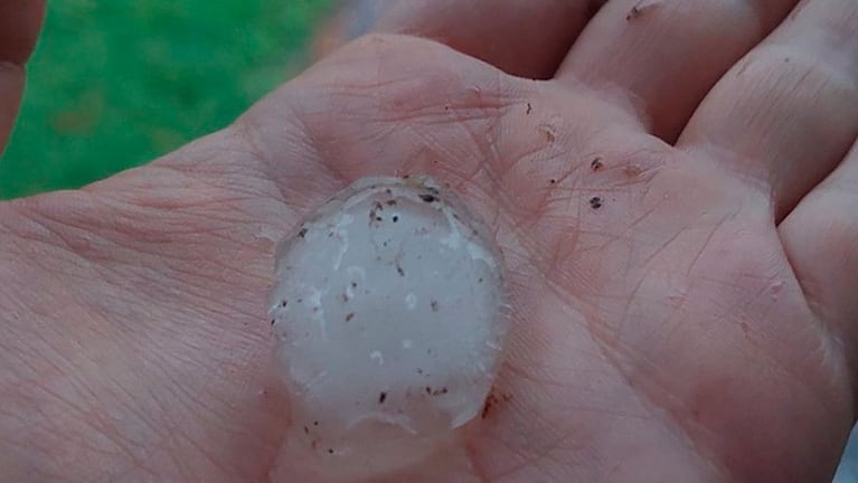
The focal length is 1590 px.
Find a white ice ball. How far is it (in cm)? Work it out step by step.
Pixel: (387, 323)
Edges: (363, 475), (409, 178)
Apparent span = √((409 − 363)² + (475 − 178)²) = 301 px
True span ≈ 4.0 cm
Depth = focal length × true span / apparent span = 1590 × 4.0 / 301 = 21.1 cm
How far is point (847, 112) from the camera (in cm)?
24.5
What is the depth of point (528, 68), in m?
0.27
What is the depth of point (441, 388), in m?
0.21
